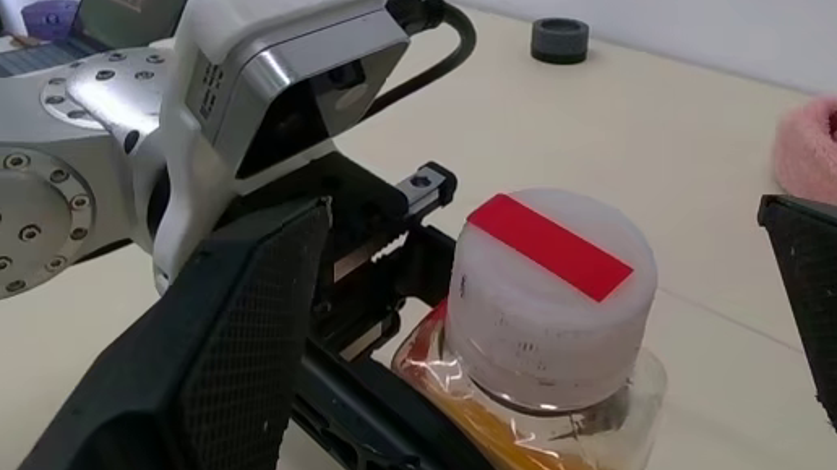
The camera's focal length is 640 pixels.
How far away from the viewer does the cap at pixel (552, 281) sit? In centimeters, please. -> Roughly 11.9 centimeters
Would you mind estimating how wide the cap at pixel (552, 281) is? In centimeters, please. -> Roughly 3.8 centimeters
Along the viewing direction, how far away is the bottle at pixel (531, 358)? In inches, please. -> Roughly 4.6 inches
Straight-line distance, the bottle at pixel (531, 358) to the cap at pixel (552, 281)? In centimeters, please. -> Roughly 1.5 centimeters
